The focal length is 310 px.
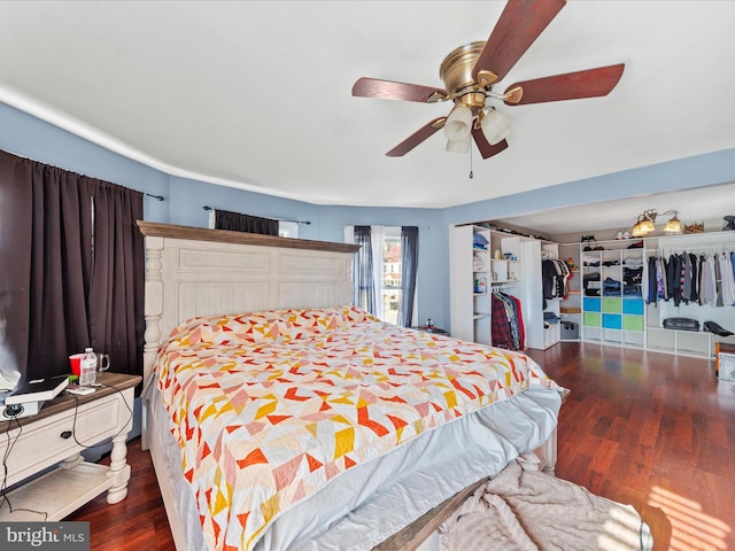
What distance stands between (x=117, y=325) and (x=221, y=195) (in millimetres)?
1523

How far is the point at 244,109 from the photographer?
5.87 feet

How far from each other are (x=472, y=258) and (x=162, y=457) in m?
3.80

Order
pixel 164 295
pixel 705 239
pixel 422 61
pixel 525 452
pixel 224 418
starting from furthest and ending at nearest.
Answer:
pixel 705 239 → pixel 164 295 → pixel 525 452 → pixel 422 61 → pixel 224 418

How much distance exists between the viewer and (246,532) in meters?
0.83

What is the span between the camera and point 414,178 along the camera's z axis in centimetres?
307

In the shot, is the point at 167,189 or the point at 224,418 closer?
the point at 224,418

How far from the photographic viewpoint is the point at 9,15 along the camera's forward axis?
116cm

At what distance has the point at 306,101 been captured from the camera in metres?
1.69

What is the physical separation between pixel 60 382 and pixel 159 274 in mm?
962

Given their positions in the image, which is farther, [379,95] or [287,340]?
[287,340]

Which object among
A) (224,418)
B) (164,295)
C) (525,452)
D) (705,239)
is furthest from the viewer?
(705,239)

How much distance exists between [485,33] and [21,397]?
247cm

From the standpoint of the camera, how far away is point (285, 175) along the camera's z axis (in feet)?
9.50

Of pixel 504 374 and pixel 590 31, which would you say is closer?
pixel 590 31

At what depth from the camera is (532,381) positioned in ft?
6.32

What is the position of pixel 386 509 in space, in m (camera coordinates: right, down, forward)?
(0.07, 0.85, 1.13)

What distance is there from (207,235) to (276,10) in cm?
197

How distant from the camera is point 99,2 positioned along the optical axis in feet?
3.59

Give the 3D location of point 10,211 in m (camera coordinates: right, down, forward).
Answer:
(-1.97, -0.35, 1.71)

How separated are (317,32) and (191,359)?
181 centimetres

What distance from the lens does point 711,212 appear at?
4293mm

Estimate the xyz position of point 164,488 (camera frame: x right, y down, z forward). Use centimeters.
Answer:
(-110, 116, 169)
